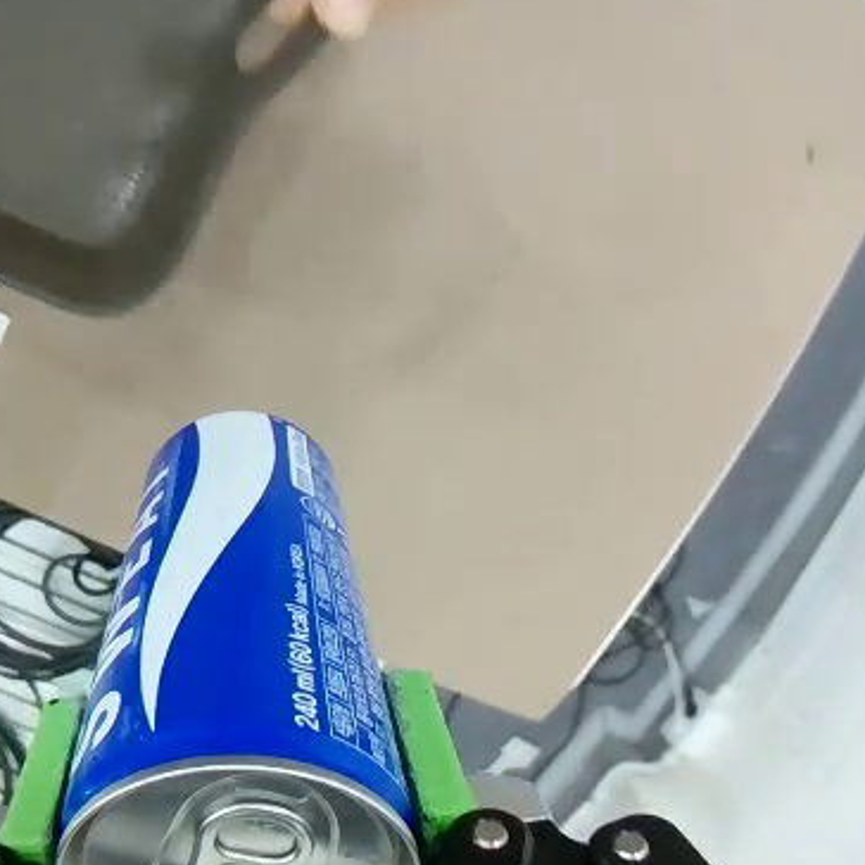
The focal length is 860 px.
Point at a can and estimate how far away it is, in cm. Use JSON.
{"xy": [241, 816], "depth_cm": 10.4}
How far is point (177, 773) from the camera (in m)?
0.098
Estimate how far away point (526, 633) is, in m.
0.609
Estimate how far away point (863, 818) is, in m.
1.233
